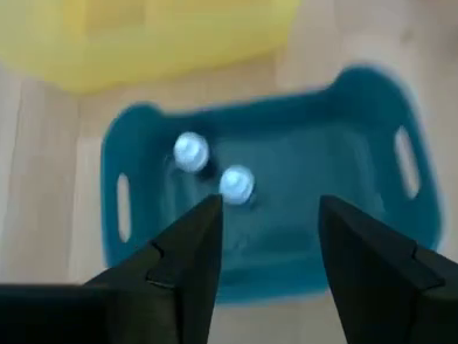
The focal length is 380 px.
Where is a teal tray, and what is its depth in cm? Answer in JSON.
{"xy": [310, 139], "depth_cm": 24.0}
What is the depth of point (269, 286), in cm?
18.6
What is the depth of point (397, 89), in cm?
18.2
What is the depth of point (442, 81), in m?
0.243
